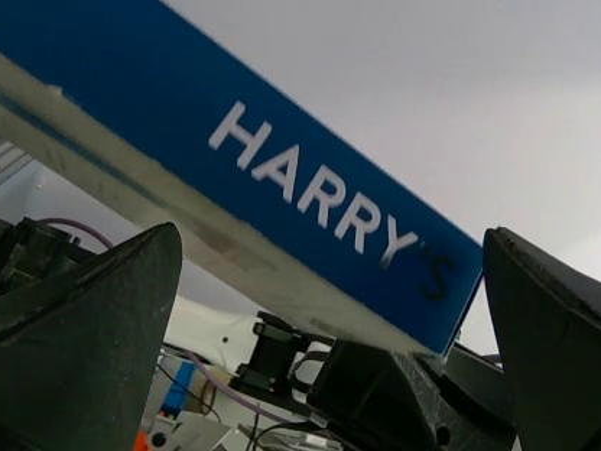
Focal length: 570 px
Looking at the gripper, is the blue-and-white pack at pixel <16, 23> off to its left or its right? -> left
Determine if the end effector, advanced 0.04 metres along its pointing direction, would still be short of the blue-and-white pack at pixel <16, 23>. -> no
